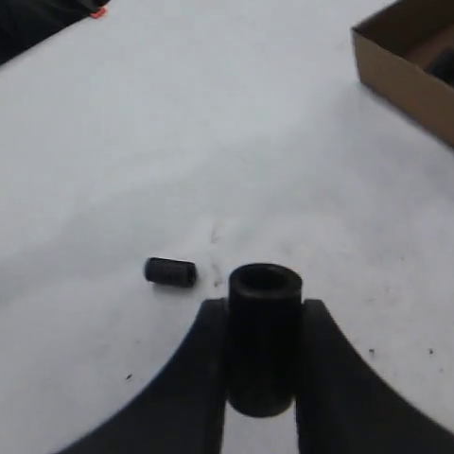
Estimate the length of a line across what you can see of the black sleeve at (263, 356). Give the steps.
Real size ≈ 3.5 cm
Edges: (262, 417), (266, 264)
Size in the image = sqrt((266 - 262)^2 + (417 - 264)^2) = 153 px
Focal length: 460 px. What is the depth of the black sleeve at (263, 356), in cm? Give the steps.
Distance from the camera = focal length * real size / size in the image = 460 * 3.5 / 153 = 10.5 cm
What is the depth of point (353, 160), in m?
0.37
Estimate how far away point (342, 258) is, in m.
0.32
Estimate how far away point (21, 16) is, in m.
1.27
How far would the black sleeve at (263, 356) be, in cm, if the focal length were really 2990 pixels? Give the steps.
Distance from the camera = focal length * real size / size in the image = 2990 * 3.5 / 153 = 68.4 cm
